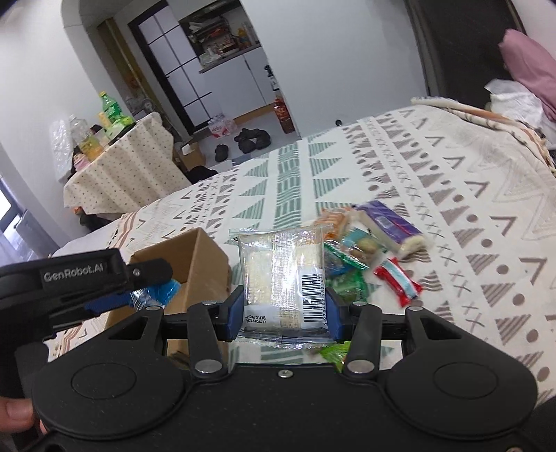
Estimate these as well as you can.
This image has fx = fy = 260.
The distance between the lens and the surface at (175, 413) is 39 mm.
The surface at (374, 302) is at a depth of 281 mm.
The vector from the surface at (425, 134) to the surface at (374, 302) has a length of 395 mm.
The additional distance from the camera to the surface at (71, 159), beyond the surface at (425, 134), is 853 mm.
